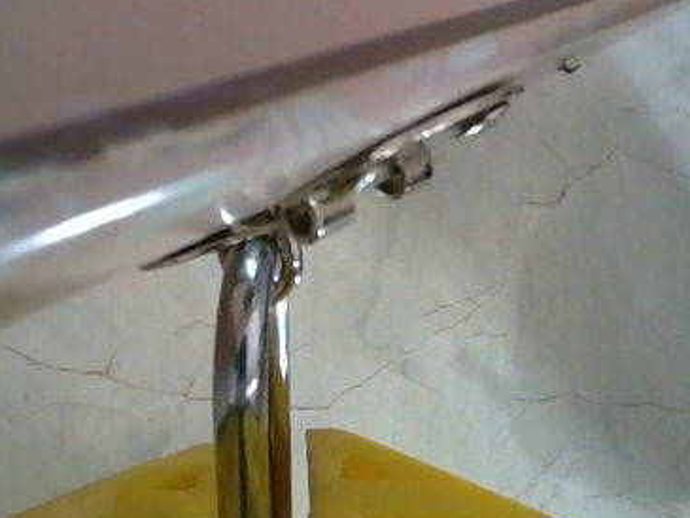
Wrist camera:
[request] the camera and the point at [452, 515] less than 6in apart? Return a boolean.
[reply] true
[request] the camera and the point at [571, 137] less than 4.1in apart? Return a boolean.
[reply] false
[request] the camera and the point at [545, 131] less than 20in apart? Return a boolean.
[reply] true
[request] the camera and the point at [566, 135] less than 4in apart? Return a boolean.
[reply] false
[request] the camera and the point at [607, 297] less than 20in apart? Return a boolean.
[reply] true
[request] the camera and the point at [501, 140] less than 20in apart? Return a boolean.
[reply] true
